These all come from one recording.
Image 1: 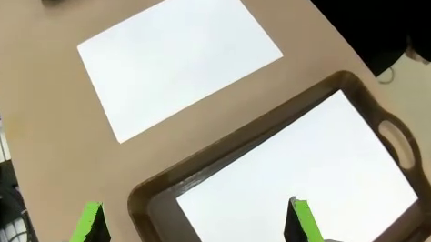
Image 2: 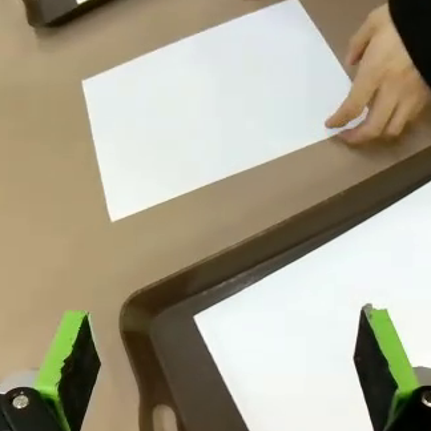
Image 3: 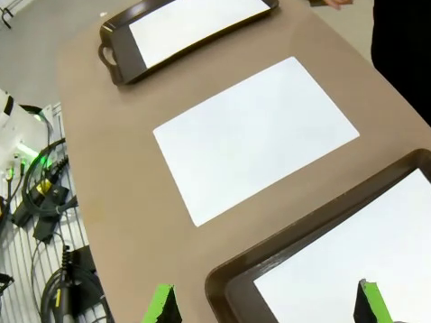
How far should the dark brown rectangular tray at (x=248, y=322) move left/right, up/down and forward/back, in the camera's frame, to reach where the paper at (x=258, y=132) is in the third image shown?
1.1 cm to the right, 27.3 cm up, 11.6 cm forward.

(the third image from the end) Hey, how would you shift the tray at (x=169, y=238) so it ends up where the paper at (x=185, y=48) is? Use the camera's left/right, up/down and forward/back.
2.0 cm to the right, 27.5 cm up, 11.5 cm forward.

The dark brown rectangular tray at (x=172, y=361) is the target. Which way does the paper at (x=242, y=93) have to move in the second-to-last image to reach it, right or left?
Left.

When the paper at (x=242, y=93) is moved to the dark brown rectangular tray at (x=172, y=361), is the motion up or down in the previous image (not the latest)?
Down.

